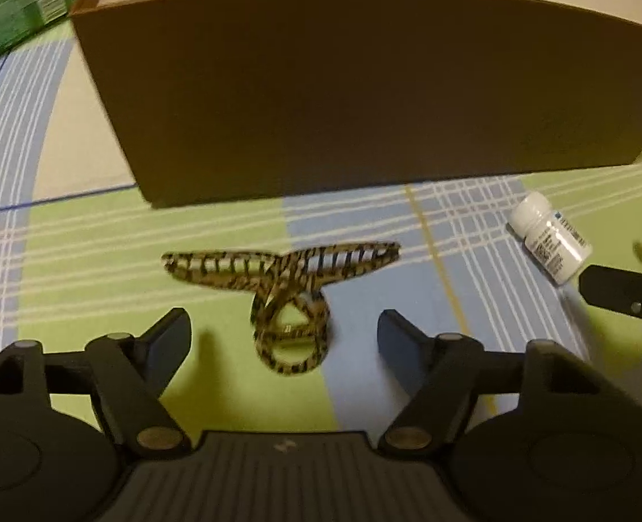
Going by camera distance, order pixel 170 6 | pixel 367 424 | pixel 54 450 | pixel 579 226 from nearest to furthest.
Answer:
pixel 54 450, pixel 170 6, pixel 367 424, pixel 579 226

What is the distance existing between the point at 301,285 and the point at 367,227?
4.8 cm

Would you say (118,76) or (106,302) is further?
(106,302)

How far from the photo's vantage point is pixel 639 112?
0.641ft

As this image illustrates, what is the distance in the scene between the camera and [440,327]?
192 mm

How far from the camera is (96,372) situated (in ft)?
0.26

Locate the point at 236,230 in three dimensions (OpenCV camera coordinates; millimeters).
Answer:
(-42, -15, 208)

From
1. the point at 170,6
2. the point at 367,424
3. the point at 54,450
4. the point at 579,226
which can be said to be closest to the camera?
the point at 54,450

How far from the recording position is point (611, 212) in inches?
9.09

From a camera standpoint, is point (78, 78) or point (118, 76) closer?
point (118, 76)

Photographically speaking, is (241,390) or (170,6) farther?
(241,390)

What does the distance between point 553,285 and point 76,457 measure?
223 millimetres

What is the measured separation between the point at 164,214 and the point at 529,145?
0.20 m

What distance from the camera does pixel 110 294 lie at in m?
0.19

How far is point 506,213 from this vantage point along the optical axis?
0.738ft

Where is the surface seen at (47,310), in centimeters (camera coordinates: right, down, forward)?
(-13.3, 2.8, 17.7)

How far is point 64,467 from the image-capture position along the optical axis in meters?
0.05

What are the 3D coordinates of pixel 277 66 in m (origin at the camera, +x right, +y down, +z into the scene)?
(-0.015, -0.070, 0.142)

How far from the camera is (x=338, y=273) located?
0.651ft

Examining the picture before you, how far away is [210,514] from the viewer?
0.159 feet

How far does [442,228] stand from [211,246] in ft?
0.39

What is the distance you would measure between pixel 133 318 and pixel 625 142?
311 mm

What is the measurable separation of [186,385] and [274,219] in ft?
0.30
